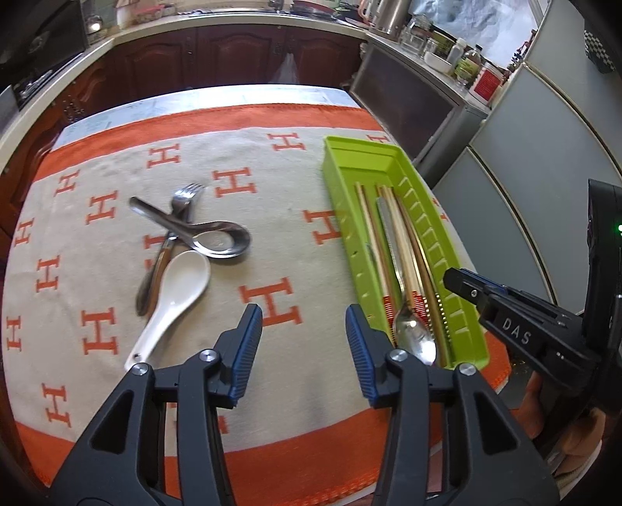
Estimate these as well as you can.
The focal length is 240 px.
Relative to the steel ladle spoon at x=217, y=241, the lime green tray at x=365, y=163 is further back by 9 cm.
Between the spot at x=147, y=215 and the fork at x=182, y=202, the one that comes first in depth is the spot at x=147, y=215.
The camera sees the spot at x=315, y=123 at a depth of 36 cm.
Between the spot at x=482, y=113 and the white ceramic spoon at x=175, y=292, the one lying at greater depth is the spot at x=482, y=113.
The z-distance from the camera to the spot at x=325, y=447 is 15 cm.
